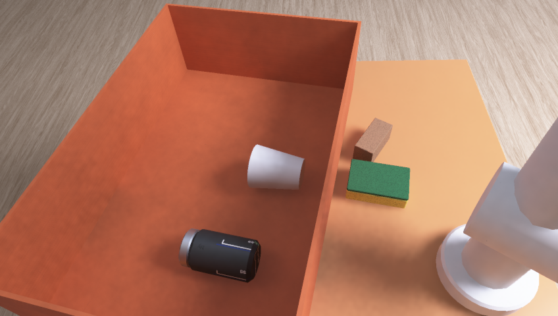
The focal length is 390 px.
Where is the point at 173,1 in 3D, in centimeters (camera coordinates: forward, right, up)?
(226.8, -61.8, 91.5)

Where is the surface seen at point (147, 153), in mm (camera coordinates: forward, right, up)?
(774, -264, 9)

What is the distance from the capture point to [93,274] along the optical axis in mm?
625

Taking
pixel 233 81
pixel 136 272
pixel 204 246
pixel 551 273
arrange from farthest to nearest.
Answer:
pixel 233 81 → pixel 136 272 → pixel 204 246 → pixel 551 273

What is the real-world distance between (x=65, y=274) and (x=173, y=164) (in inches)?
10.11

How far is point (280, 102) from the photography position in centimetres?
84.3

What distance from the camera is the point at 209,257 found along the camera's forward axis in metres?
0.57

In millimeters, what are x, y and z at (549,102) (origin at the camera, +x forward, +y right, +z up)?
(1622, 1131, 233)

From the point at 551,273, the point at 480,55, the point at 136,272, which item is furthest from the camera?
the point at 480,55

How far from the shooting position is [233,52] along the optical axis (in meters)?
0.85

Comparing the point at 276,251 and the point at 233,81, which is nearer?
the point at 276,251

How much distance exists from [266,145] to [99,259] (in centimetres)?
35.7

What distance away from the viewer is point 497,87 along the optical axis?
169.1 centimetres

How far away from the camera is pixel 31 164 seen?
1.56 metres

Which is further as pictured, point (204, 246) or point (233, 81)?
point (233, 81)

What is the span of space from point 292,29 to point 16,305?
630mm

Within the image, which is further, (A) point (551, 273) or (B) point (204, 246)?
(B) point (204, 246)

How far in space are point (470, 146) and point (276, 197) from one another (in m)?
0.39

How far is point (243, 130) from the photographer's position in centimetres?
79.8

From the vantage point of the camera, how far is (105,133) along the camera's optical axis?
0.67 meters

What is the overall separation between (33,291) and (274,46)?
605 mm

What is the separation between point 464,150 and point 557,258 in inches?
13.82

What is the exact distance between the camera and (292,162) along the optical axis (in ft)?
2.15
